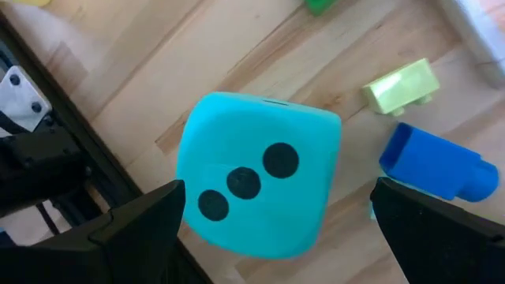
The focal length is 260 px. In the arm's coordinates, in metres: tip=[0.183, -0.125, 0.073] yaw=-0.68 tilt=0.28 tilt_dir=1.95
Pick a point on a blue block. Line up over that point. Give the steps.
Blue block: pixel (438, 165)
Spot straight below the gripper: (282, 179)
Gap right in the image ~ 0.083 m
Gap up in the image ~ -0.001 m
Image right, in the arm's axes = (cos(yaw), sin(yaw)) = (cos(-0.68), sin(-0.68)) = (0.778, -0.629)
Image up, in the arm's axes = (-sin(yaw), cos(yaw)) = (0.629, 0.778)
Move = gap right * image right + gap up * image up = 0.083 * (0.778, -0.629) + (-0.001) * (0.629, 0.778) = (0.064, -0.053) m
Goal = tip + move = (0.183, -0.125) + (0.064, -0.053) = (0.247, -0.178) m
Distance to move = sqrt(0.064**2 + (-0.053)**2) = 0.083 m
Lined up to begin with (within 0.02 m)? 0.083 >= 0.02, so no
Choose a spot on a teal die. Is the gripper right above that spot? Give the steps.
Teal die: pixel (256, 185)
Spot straight below the gripper: (282, 179)
Gap right in the image ~ -0.012 m
Gap up in the image ~ -0.004 m
Image right, in the arm's axes = (cos(yaw), sin(yaw)) = (cos(-0.68), sin(-0.68)) = (0.778, -0.629)
Image up, in the arm's axes = (-sin(yaw), cos(yaw)) = (0.629, 0.778)
Move = gap right * image right + gap up * image up = -0.012 * (0.778, -0.629) + (-0.004) * (0.629, 0.778) = (-0.012, 0.004) m
Goal = tip + move = (0.183, -0.125) + (-0.012, 0.004) = (0.171, -0.121) m
Distance to move = sqrt((-0.012)**2 + 0.004**2) = 0.013 m
Lined up (within 0.02 m)? 0.013 < 0.02, so yes
